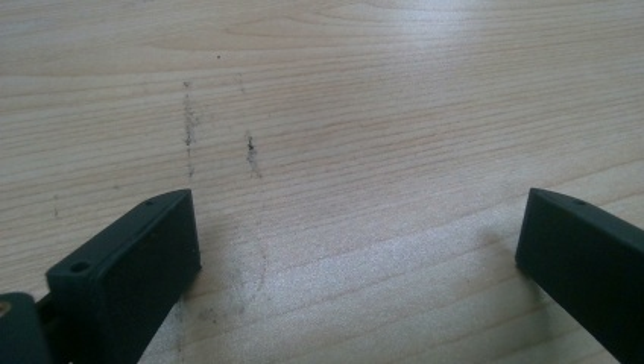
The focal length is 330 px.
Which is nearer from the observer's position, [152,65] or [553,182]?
[553,182]

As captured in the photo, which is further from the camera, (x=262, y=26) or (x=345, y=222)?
(x=262, y=26)

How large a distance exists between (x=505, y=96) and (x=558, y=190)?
0.131ft

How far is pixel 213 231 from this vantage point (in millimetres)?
103

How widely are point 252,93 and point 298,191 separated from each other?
0.148 feet

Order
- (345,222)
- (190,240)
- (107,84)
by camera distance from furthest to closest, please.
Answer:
(107,84), (345,222), (190,240)

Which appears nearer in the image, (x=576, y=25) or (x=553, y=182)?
(x=553, y=182)

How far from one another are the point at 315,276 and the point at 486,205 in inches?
2.33

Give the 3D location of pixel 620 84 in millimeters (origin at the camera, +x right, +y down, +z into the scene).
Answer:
(115, -38, 126)

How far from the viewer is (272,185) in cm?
10.9

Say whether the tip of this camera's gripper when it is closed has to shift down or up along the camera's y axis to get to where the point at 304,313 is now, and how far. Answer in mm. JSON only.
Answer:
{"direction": "down", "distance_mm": 29}

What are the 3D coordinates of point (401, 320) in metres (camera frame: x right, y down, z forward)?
(0.022, 0.038, 0.091)

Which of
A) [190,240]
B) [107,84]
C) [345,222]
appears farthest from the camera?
[107,84]

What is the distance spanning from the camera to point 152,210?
7.3cm

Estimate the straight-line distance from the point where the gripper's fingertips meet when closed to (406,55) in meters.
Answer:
0.067

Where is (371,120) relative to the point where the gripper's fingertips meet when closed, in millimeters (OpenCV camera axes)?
(8, -30, 6)

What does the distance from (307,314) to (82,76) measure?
0.126 meters

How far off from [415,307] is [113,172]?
10.7cm

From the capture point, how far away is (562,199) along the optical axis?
0.074 m

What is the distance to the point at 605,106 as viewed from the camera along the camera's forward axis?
12.1 cm

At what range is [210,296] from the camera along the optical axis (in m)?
0.094

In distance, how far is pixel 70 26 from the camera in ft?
0.466

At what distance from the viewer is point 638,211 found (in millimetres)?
104

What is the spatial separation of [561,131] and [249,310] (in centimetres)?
12.2

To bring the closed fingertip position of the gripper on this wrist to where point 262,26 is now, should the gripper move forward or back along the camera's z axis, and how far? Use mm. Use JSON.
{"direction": "forward", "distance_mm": 28}

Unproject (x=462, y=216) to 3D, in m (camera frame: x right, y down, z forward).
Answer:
(0.044, 0.011, 0.104)

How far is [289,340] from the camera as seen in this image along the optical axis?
89 millimetres
